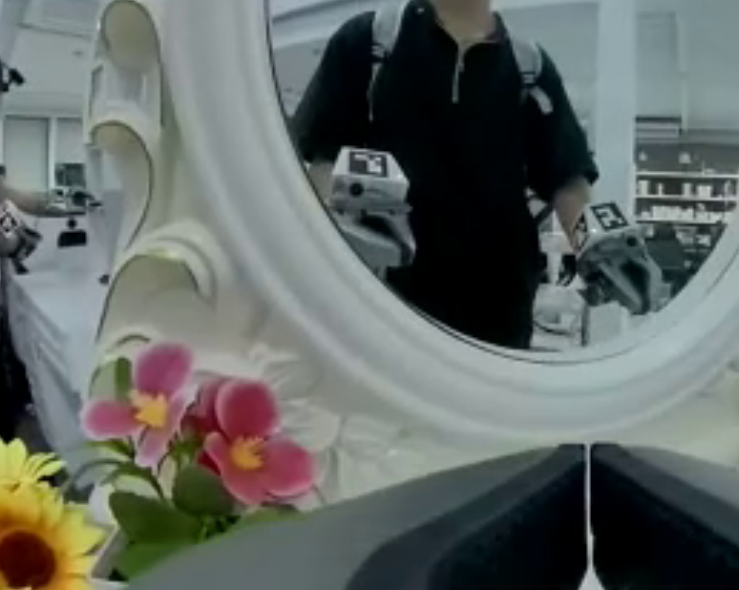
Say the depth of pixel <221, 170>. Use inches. ~9.1 in
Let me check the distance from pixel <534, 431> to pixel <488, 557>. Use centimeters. ~22.0 cm
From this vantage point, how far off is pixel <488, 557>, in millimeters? ~74 mm
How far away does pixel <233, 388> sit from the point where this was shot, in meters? ~0.209 m
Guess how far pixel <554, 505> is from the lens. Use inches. ~3.5 in
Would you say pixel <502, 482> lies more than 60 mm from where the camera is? yes
